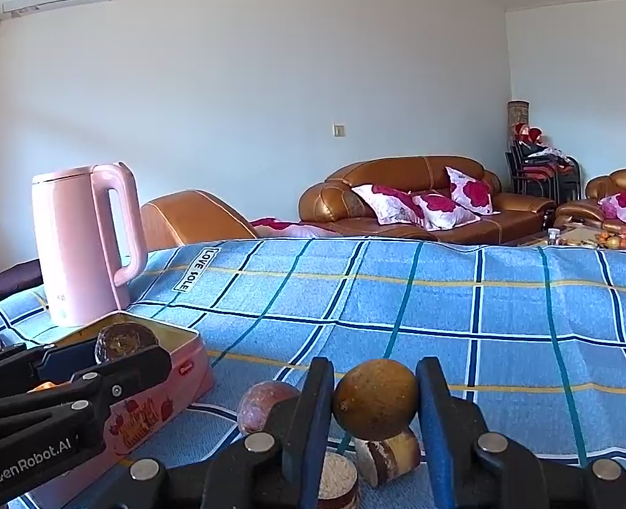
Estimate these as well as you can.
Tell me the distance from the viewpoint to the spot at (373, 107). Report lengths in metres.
approximately 2.98 m
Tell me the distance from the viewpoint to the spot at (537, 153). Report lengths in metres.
approximately 3.31 m
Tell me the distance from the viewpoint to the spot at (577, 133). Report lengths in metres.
approximately 3.25 m
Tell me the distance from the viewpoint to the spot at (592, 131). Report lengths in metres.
approximately 3.09 m
